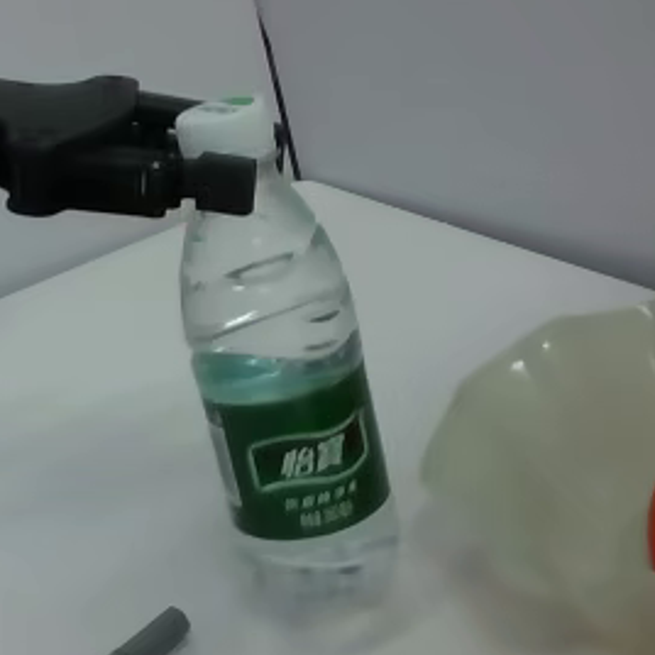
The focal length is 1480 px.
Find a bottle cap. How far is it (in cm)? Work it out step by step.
Position in the image: (235, 125)
Edge pixels: (177, 127), (272, 127)
Size in the image = 272 - 177 = 95 px
Physical size ≈ 3.1 cm
Distance from the camera = focal length · physical size / size in the image = 1480 · 3.1 / 95 = 48.3 cm
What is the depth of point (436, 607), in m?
0.551
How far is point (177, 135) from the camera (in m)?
0.477
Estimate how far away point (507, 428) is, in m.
0.573
